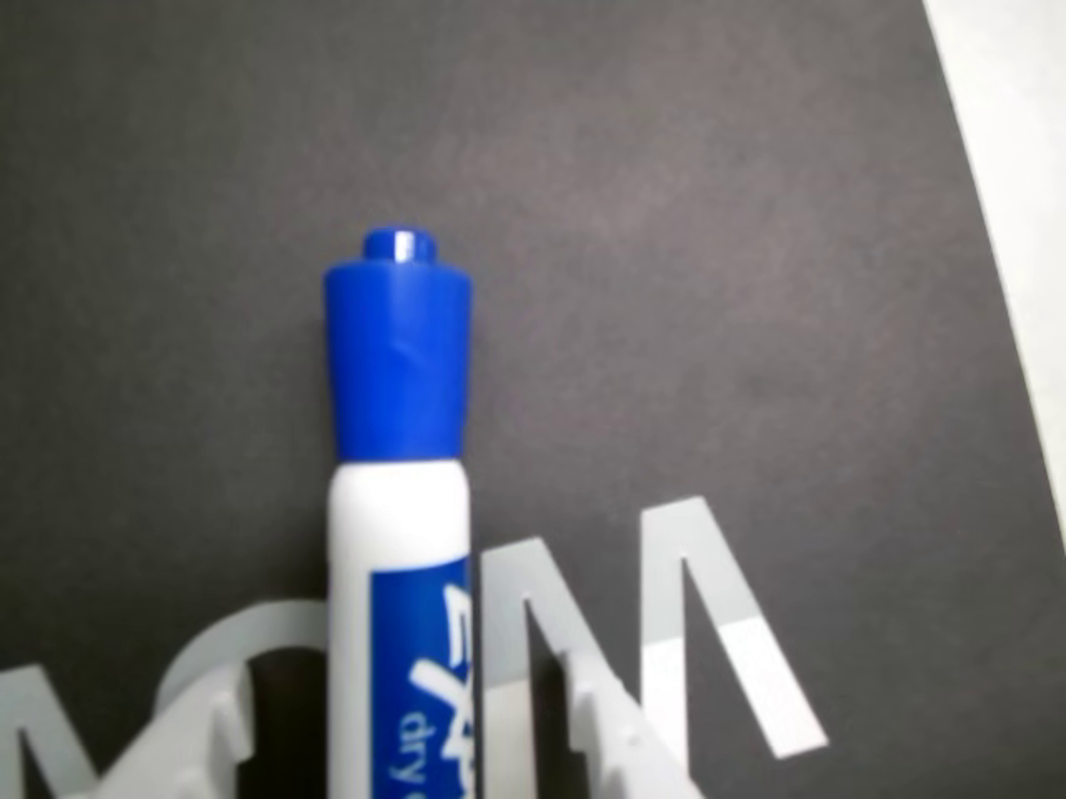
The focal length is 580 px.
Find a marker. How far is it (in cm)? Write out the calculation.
Pixel: (397, 307)
Endpoints: (328, 514), (468, 513)
Size in the image = √((468 - 328)² + (514 - 513)²) = 140 px
Actual size ≈ 1.6 cm
Distance = focal length × actual size / size in the image = 580 × 1.6 / 140 = 6.6 cm
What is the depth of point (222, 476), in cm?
8.0
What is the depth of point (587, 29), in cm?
8.3
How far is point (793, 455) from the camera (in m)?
0.086
